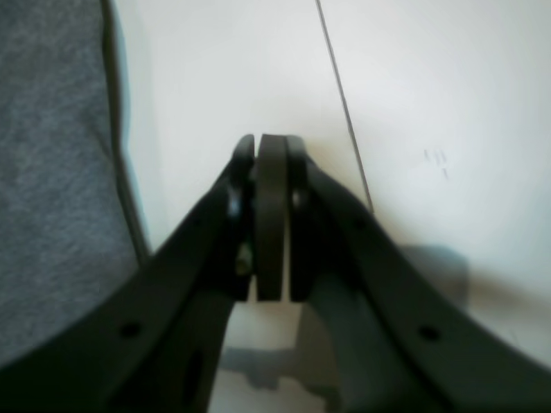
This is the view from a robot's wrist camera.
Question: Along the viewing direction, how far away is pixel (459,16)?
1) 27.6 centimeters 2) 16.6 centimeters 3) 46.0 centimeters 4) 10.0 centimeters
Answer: 2) 16.6 centimeters

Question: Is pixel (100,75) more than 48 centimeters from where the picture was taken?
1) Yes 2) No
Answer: 2) No

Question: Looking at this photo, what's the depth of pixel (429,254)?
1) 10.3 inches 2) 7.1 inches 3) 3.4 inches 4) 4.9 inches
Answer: 2) 7.1 inches

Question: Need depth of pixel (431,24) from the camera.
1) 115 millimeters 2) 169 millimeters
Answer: 2) 169 millimeters

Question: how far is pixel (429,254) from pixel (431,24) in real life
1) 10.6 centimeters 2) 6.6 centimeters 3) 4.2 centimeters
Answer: 1) 10.6 centimeters

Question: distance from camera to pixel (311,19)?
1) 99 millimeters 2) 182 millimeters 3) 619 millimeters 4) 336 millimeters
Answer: 2) 182 millimeters

